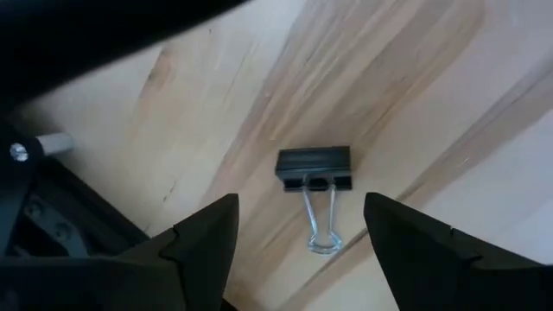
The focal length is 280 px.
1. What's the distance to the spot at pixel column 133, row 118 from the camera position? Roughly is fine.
approx. 15 centimeters
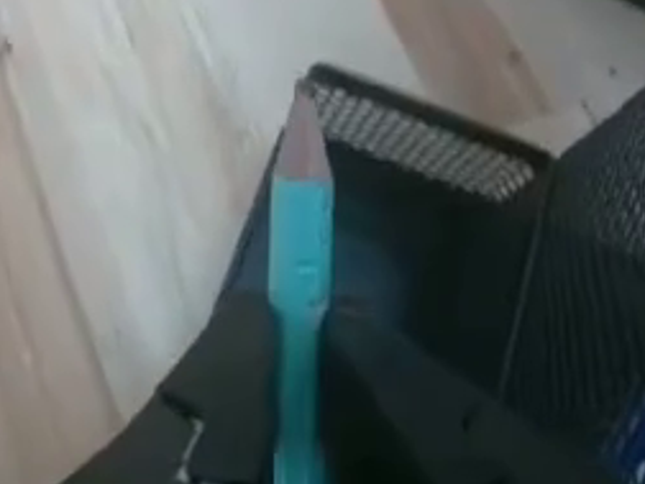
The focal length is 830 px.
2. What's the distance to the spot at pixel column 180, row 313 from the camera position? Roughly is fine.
approx. 19 centimeters
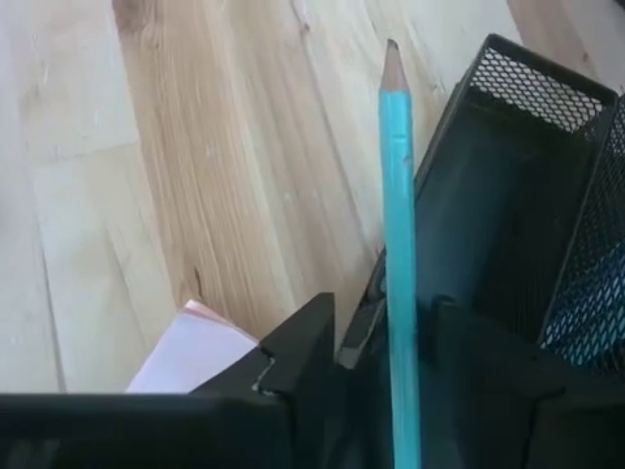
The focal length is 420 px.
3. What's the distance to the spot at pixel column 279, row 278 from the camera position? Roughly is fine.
approx. 17 centimeters
